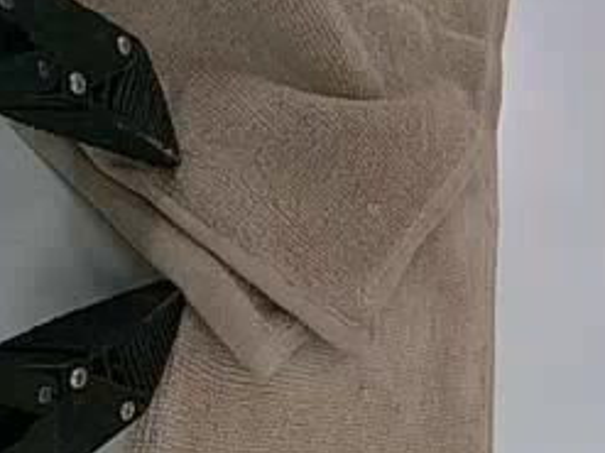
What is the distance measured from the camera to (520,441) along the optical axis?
268 millimetres

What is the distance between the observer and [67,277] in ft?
0.625

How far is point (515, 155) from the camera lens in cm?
31.1

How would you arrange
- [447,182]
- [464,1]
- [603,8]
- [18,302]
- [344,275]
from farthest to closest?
[603,8]
[464,1]
[447,182]
[344,275]
[18,302]

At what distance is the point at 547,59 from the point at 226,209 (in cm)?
26.9

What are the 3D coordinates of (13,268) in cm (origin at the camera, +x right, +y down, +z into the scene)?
(-9.3, 1.4, 18.4)

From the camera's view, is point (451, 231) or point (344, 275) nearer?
point (344, 275)

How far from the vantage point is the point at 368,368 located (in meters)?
0.224

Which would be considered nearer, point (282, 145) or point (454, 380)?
point (282, 145)

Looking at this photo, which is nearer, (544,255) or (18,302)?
(18,302)

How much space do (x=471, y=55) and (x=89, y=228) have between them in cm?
20.0

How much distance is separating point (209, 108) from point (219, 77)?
0.014 meters

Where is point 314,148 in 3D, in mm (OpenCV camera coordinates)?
(5, -31, 209)

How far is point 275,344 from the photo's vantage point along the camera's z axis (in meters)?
0.198

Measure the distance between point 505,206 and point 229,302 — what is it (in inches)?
7.17

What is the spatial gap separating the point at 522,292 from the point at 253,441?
6.91 inches

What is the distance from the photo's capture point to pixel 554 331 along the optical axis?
0.297 m

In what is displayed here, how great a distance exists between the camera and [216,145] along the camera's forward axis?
0.199m

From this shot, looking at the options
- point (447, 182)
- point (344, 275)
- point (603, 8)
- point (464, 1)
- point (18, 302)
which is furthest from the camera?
point (603, 8)

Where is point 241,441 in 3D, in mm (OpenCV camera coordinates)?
(-22, 78, 195)

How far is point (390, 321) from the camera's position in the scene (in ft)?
0.756

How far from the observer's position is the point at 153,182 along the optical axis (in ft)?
0.623

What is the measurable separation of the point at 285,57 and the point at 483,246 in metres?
0.138
